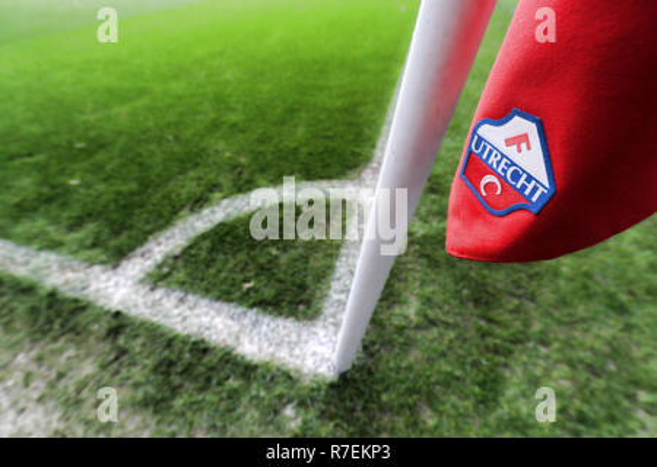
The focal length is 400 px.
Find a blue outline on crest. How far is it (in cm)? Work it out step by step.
Pixel: (545, 159)
Edge pixels: (511, 110), (517, 209)
Apparent size = √((517 - 511)² + (209 - 110)²) = 99 px
Physical size ≈ 7.5 cm
Distance from the camera = focal length × physical size / apparent size = 400 × 7.5 / 99 = 30.3 cm
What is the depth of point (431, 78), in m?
0.328
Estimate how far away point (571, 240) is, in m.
0.307
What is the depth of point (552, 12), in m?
0.249
